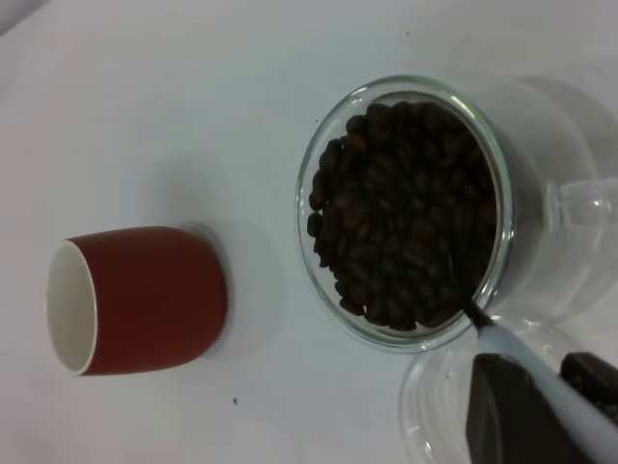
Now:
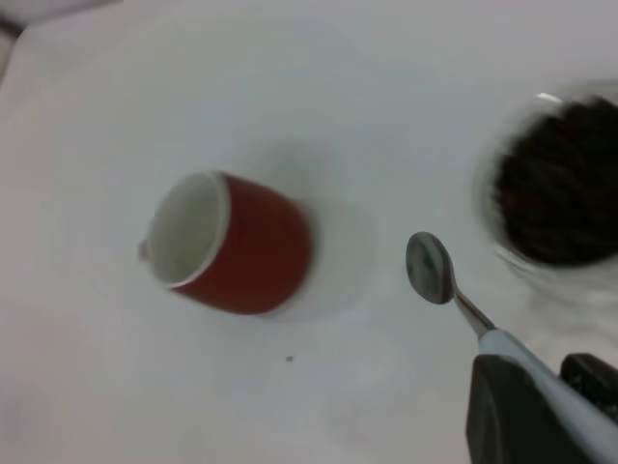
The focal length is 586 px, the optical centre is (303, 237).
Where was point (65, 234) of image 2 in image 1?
[34, 286]
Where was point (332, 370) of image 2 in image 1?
[272, 408]
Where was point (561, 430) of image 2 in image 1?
on the gripper
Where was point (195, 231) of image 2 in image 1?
[93, 300]
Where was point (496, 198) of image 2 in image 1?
[317, 247]
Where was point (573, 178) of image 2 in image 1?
[383, 214]
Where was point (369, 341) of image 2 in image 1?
[295, 374]
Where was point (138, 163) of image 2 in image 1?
[67, 204]
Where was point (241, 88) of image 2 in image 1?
[124, 104]
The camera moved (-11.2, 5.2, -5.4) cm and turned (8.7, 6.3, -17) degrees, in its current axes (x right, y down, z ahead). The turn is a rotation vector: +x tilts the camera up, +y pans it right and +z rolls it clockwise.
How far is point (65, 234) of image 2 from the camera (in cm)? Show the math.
Match in image 1: (34, 286)
Lens distortion: small
Corrected for the turn = (34, 286) rotated by (-8.7, -6.3, 17) degrees = (-69, 284)
Shift in x = -69 - 65 = -134 px
Pixels from centre = -69 - 303 = -372 px
Depth = (focal length * move right - pixels from centre * move ahead) / shift = (586 * (-11.2) - (-372) * (-5.4)) / (-134) = (-6563.2 - 2008.8) / (-134) = -8572 / (-134) = 64.0 cm
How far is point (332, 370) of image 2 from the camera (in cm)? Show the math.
Match in image 1: (272, 408)
Lens distortion: small
Corrected for the turn = (272, 408) rotated by (-8.7, -6.3, 17) degrees = (137, 484)
Shift in x = 137 - 332 = -195 px
Pixels from centre = 137 - 303 = -166 px
Depth = (focal length * move right - pixels from centre * move ahead) / shift = (586 * (-11.2) - (-166) * (-5.4)) / (-195) = (-6563.2 - 896.4) / (-195) = -7459.6 / (-195) = 38.3 cm
